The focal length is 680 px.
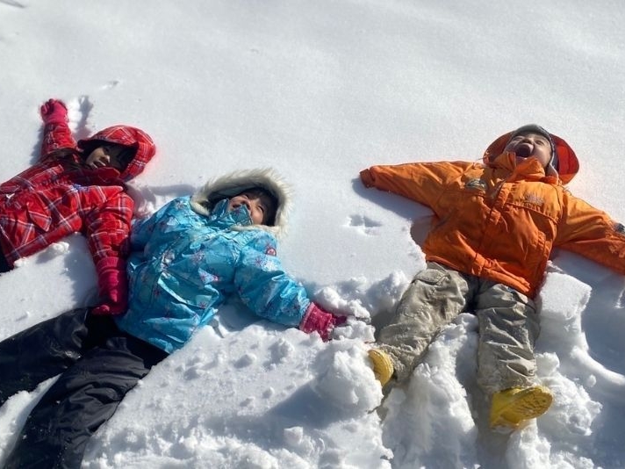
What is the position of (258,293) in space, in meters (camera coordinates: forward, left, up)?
(2.75, 0.22, -0.24)

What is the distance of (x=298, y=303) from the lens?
271cm

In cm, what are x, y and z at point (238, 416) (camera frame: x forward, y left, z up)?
(234, 26, -63)

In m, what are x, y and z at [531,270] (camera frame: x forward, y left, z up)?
(2.97, -0.94, -0.16)

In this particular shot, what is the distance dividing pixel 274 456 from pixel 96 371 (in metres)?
0.76

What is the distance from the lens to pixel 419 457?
239 centimetres

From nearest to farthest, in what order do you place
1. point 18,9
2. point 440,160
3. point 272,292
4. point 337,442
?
point 337,442
point 272,292
point 440,160
point 18,9

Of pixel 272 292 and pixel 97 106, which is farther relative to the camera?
pixel 97 106

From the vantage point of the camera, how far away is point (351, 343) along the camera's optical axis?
253 centimetres

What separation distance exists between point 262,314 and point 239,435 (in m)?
0.55

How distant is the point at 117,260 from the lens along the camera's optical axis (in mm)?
2900

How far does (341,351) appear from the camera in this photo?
248 cm

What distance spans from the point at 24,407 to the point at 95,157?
1.40 meters

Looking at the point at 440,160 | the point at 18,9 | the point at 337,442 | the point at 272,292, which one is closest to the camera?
the point at 337,442

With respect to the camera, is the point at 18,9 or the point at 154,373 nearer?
the point at 154,373

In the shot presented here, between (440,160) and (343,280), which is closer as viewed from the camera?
(343,280)

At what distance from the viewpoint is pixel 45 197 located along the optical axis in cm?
316

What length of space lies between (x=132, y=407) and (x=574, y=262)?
1982mm

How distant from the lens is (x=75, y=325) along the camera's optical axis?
2641mm

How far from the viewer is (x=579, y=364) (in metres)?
2.74

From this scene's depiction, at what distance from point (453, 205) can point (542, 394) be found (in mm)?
1077

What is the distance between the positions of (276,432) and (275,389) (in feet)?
0.56

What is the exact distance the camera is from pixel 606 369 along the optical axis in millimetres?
2771
